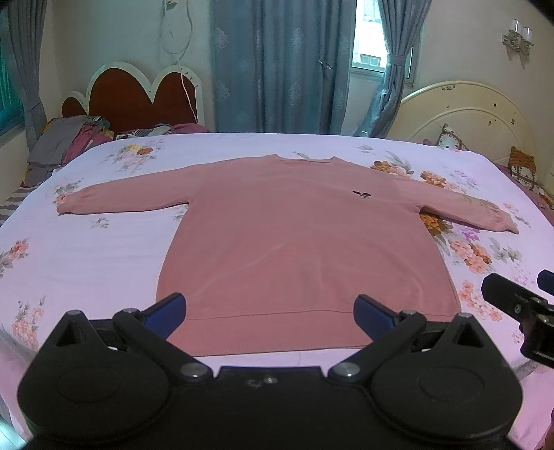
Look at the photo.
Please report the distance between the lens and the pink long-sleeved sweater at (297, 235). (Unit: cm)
46.9 cm

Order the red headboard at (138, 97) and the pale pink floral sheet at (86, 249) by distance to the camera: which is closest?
The pale pink floral sheet

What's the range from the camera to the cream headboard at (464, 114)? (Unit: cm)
135.8 cm

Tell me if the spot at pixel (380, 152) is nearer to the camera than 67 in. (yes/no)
Yes

